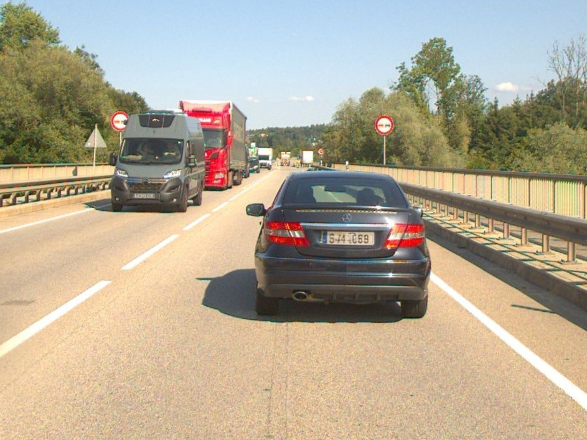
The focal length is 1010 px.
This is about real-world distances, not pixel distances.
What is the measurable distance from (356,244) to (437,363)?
1.50 metres

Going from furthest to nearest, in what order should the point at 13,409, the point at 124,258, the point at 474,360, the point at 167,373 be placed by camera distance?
the point at 124,258 > the point at 474,360 > the point at 167,373 > the point at 13,409

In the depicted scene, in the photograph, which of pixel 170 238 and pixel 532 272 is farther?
pixel 170 238

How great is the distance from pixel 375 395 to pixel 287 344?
75.9 inches

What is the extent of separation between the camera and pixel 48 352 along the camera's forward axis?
26.3 feet

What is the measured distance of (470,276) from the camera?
528 inches

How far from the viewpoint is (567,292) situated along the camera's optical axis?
11.4 meters

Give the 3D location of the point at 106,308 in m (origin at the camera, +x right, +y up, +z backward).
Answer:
(-1.90, -0.85, -10.34)

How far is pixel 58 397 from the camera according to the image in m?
6.51

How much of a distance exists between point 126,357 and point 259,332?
1.46 metres

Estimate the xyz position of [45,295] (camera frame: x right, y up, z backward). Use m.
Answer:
(-2.73, -0.79, -11.22)

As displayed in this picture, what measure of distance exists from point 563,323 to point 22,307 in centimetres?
534

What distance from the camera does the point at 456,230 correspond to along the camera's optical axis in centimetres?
1928

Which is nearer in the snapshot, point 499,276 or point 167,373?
point 167,373

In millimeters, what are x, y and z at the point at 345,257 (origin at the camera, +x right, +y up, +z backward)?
(443, -309, -8660)

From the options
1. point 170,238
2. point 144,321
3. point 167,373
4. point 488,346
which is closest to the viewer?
point 167,373

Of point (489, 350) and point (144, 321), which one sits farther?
point (144, 321)

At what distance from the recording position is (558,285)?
11718 millimetres

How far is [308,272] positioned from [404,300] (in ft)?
2.82

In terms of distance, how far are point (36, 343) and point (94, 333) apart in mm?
603

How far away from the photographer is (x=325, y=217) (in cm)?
870

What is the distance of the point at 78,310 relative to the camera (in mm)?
10111

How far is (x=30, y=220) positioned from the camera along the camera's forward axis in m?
23.7
